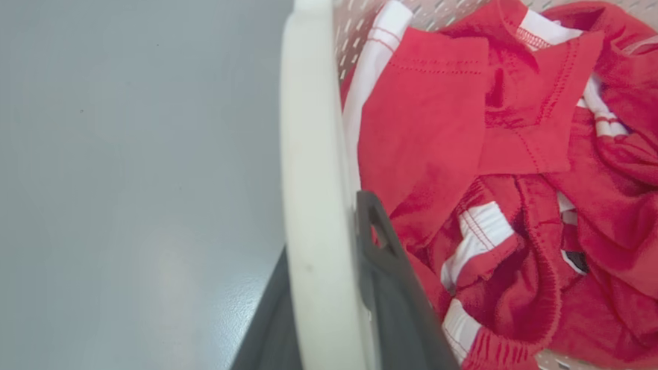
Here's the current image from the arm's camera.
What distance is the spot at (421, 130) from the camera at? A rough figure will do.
0.16 m
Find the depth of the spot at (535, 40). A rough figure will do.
0.17 m
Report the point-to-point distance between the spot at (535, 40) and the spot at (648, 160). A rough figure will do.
0.08 m
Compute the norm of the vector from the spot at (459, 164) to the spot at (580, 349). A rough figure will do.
0.11 m
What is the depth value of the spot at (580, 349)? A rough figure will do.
0.17 m
